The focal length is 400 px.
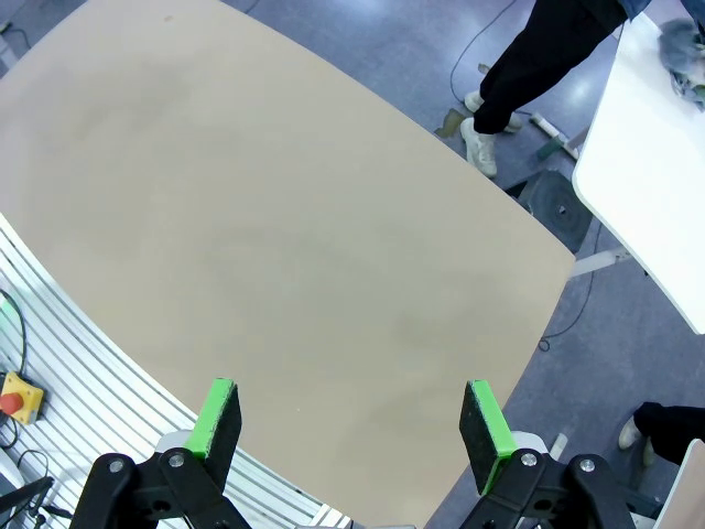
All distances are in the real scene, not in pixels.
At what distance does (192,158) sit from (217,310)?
0.248m

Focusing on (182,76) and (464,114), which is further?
(464,114)

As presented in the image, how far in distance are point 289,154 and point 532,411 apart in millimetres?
1489

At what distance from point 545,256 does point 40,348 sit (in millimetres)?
977

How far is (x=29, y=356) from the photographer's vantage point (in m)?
0.582

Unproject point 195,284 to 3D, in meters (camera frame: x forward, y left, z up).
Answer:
(0.550, 0.230, -0.019)

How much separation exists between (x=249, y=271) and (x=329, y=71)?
15.62 inches

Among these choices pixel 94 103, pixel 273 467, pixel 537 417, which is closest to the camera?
pixel 273 467

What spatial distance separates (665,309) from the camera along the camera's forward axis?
5.942 feet

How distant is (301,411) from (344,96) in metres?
0.527

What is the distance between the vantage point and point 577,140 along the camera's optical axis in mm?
1753

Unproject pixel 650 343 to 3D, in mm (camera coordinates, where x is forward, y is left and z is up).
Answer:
(1735, -1615, -389)

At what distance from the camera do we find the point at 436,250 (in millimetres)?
632

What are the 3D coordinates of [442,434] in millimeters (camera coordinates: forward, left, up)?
(572, -135, -250)

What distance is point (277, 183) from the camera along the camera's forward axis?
60.5cm

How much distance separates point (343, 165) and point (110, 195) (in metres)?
0.384

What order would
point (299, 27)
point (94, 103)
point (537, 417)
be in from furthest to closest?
point (299, 27) > point (537, 417) > point (94, 103)

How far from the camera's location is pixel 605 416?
1.594m

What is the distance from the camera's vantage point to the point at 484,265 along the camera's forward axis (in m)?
0.644

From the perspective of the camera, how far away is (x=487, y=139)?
1.636 m

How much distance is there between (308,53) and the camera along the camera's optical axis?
2.208ft

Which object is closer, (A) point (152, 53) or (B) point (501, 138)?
(A) point (152, 53)

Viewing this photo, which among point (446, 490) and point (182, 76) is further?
point (182, 76)
